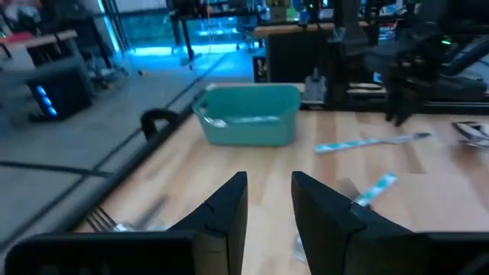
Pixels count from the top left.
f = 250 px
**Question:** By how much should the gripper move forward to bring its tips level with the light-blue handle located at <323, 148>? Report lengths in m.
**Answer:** approx. 0.323 m

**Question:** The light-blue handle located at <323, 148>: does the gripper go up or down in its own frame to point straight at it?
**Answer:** down

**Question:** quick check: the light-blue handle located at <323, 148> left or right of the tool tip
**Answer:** right

